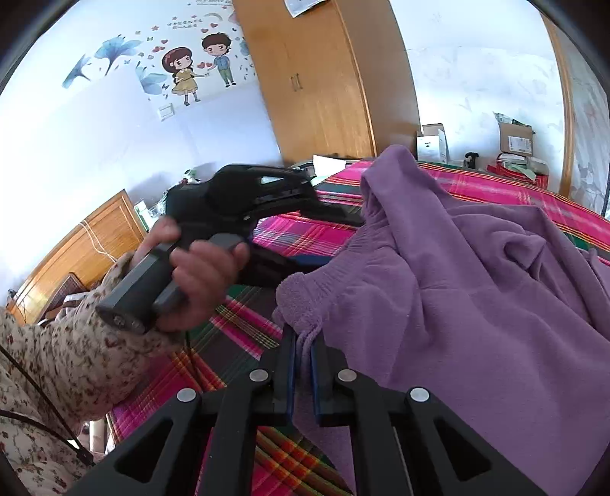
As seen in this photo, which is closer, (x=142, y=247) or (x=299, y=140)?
(x=142, y=247)

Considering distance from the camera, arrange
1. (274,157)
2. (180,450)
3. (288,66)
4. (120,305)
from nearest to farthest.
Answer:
(180,450) < (120,305) < (288,66) < (274,157)

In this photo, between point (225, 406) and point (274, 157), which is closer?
point (225, 406)

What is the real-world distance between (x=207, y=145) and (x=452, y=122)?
1503mm

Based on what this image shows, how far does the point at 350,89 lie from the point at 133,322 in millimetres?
1142

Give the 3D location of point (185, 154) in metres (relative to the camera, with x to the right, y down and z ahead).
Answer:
(-0.718, -0.690, 1.181)

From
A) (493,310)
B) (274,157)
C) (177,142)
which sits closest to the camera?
(493,310)

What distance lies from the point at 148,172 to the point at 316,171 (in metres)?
1.05

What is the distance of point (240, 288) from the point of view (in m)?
0.28

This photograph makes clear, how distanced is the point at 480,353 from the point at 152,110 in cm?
162.1

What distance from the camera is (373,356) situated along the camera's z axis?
0.13 m

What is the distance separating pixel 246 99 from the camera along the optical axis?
1240 mm

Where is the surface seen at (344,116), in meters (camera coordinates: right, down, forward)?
(0.200, -0.732, 0.959)

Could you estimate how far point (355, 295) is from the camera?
0.469 ft

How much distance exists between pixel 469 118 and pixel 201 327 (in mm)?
1514

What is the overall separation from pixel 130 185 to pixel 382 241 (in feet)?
4.67

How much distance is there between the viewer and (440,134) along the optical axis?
3.368 ft

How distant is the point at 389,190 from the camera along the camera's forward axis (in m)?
0.23

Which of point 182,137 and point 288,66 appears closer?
point 288,66

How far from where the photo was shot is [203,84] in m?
1.04

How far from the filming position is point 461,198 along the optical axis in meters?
0.31

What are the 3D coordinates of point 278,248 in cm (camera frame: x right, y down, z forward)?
(-3.4, -2.5, 32.3)

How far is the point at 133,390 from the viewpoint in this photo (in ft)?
0.62
